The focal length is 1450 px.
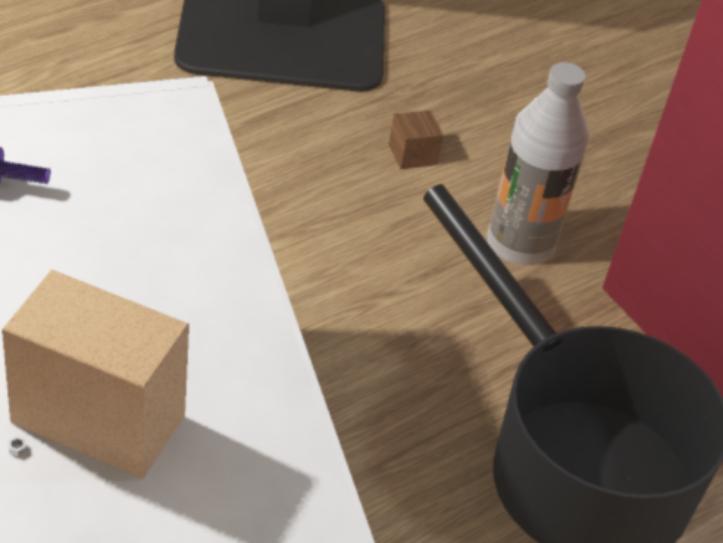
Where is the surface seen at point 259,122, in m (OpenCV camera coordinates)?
(-0.103, -0.149, 1.463)

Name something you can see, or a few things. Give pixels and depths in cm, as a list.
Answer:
- box (96,371): 75.9 cm
- bottle (541,171): 128.2 cm

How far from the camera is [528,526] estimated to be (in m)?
1.143

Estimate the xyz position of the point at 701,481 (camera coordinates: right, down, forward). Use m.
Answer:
(0.252, 0.156, 1.086)

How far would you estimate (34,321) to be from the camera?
774mm

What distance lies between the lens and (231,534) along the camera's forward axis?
79.0 centimetres

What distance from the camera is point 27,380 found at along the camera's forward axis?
790 mm

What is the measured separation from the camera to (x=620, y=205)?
1.439m

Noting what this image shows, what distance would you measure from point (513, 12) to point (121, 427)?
0.989 m

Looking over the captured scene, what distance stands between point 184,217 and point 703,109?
447 millimetres

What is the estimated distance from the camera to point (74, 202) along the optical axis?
0.958m

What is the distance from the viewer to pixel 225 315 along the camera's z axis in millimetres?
903

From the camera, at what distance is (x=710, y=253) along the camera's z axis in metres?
1.211
